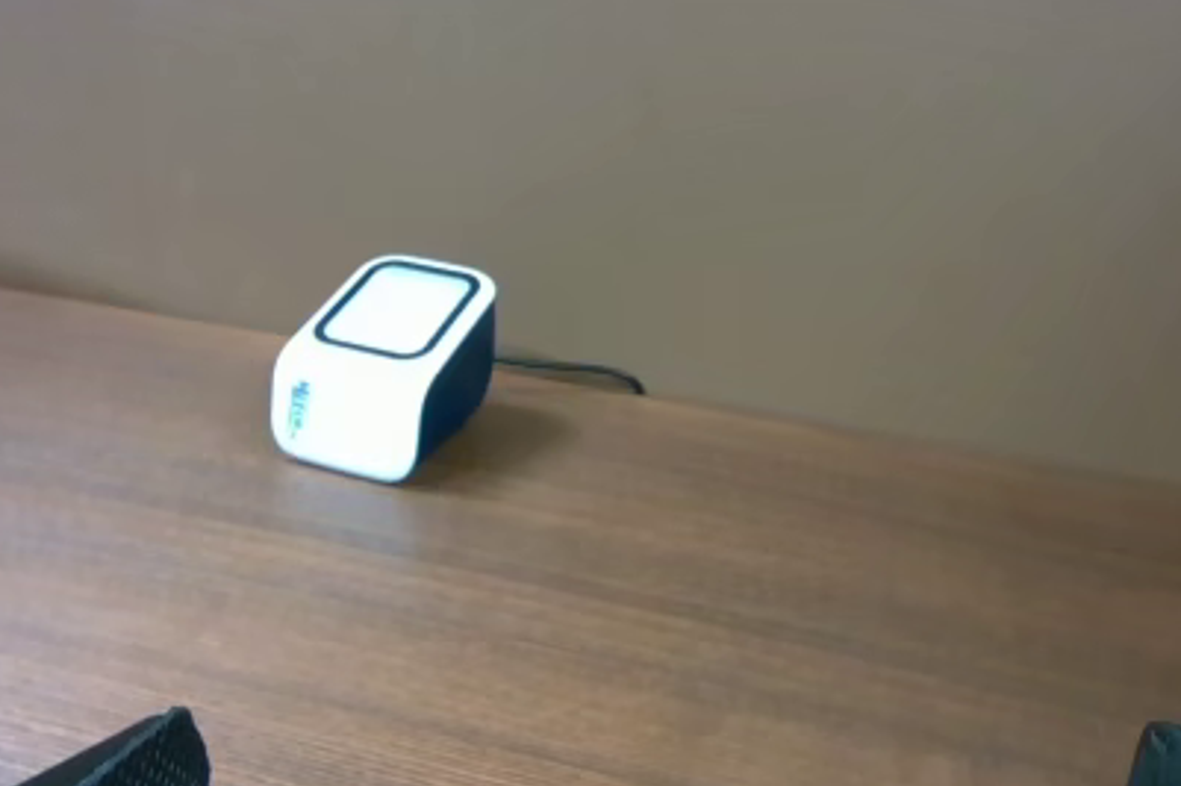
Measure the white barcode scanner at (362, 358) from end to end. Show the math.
True size ≈ 10.9 cm
Edges: (290, 341), (485, 389)
Size in the image = sqrt((485 - 290)^2 + (389 - 341)^2) = 201 px
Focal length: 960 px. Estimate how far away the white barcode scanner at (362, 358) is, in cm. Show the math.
Distance from the camera = focal length * true size / size in the image = 960 * 10.9 / 201 = 52.1 cm
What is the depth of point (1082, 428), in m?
0.609
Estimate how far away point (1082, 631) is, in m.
0.452
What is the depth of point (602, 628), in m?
0.416
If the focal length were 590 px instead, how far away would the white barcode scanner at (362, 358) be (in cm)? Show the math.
Distance from the camera = focal length * true size / size in the image = 590 * 10.9 / 201 = 32.0 cm
